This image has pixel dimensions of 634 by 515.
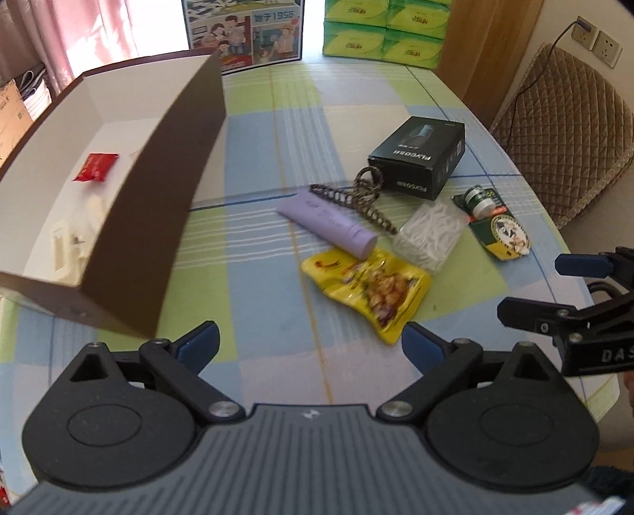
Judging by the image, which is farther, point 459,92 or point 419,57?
point 459,92

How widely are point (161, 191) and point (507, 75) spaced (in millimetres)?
1044

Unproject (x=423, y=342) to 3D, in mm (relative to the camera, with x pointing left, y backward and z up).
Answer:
(-43, -105, -35)

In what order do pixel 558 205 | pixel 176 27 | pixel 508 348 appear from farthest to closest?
1. pixel 176 27
2. pixel 558 205
3. pixel 508 348

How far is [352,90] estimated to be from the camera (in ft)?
1.484

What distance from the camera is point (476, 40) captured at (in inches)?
22.52

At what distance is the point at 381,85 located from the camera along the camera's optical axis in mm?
471

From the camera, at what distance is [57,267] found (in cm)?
23.1

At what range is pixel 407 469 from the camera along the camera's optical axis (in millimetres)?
42

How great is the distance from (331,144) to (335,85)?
0.173 metres

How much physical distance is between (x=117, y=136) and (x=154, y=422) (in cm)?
47.3

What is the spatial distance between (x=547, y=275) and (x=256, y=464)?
39.7 centimetres

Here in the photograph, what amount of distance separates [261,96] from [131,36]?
3.862 ft

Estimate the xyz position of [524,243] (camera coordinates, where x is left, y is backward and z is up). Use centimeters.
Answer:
(-27.2, -30.7, 1.1)

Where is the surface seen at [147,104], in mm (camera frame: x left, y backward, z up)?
(256, -367, 230)

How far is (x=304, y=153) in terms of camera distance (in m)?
0.362

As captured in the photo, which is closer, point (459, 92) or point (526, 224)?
point (526, 224)

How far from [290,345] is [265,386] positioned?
1.62 inches

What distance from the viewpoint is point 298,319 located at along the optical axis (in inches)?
9.99

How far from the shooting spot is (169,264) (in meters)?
0.265

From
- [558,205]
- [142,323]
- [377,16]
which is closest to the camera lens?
[142,323]

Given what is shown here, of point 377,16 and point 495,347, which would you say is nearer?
point 495,347

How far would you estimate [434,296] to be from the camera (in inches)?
10.66
